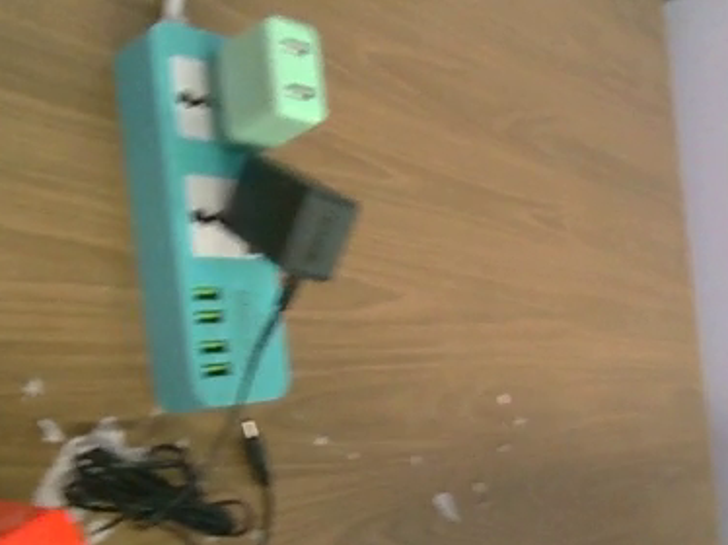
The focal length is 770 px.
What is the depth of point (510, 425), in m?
0.511
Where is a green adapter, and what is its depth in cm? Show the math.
Pixel: (269, 69)
Edges: (268, 18), (274, 145)
Size in the image = √((274 − 268)² + (145 − 18)²) = 127 px
Actual size ≈ 4.7 cm
Depth = focal length × actual size / size in the image = 770 × 4.7 / 127 = 28.5 cm
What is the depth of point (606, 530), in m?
0.591
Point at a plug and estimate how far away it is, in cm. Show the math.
Pixel: (291, 218)
Edges: (270, 257), (307, 180)
Size in the image = √((307 − 270)² + (257 − 180)²) = 85 px
Actual size ≈ 3.3 cm
Depth = focal length × actual size / size in the image = 770 × 3.3 / 85 = 29.9 cm
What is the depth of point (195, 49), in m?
0.315
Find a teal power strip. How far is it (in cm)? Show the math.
Pixel: (209, 292)
Edges: (177, 24), (225, 405)
Size in the image = √((225 − 177)² + (405 − 24)²) = 384 px
Actual size ≈ 15.6 cm
Depth = focal length × actual size / size in the image = 770 × 15.6 / 384 = 31.3 cm
